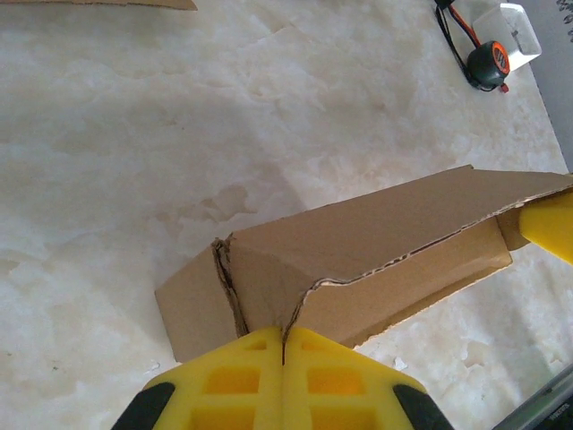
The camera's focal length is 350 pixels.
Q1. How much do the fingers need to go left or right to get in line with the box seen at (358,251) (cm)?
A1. 2.1 cm to the right, more or less.

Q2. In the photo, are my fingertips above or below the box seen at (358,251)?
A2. The fingertips appear below the box seen at (358,251) in the photo.

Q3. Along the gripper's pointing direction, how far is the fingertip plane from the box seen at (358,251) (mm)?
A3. 15 mm ahead.

